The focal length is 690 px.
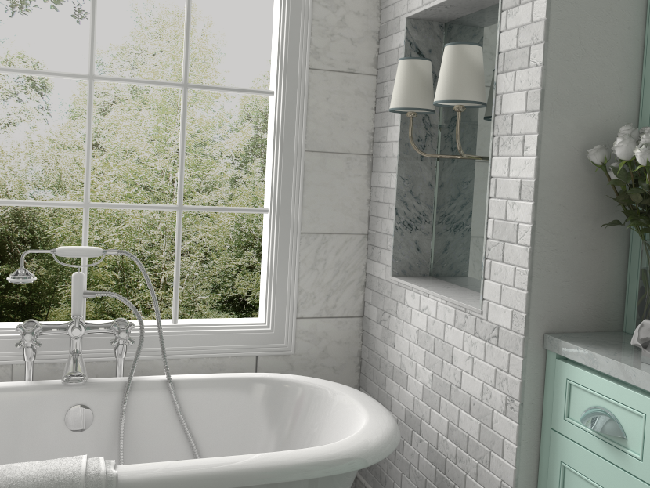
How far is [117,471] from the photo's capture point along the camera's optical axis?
1.89m

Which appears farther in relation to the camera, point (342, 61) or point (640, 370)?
point (342, 61)

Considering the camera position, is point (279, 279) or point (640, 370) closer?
point (640, 370)

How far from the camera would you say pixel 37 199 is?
7427 millimetres

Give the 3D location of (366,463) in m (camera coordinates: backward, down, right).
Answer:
(-2.15, 0.66, 0.12)

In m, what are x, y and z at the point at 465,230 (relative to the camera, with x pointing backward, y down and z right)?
(-2.76, -0.05, 0.56)

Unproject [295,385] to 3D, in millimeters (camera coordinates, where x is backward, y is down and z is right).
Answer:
(-2792, 562, -117)

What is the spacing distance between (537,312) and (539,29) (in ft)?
2.76

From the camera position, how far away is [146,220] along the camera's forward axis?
25.7 ft

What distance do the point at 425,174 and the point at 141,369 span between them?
146cm

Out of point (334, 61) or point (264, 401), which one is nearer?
point (264, 401)

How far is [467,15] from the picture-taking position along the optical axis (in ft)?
9.04

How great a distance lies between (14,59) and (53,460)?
6.44 m

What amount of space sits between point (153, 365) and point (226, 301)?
17.5 feet

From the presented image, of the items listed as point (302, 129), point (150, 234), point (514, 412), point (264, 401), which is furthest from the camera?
point (150, 234)

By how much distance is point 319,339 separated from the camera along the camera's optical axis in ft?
10.5

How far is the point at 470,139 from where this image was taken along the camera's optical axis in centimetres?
273

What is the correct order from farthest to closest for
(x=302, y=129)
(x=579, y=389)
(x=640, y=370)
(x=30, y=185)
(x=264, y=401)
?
(x=30, y=185) > (x=302, y=129) > (x=264, y=401) > (x=579, y=389) > (x=640, y=370)

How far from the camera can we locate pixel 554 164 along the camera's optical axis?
81.6 inches

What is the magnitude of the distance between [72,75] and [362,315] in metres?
1.65

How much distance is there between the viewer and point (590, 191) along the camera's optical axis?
2.13 metres

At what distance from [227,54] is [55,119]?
6.75 feet

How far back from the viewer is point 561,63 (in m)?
2.04
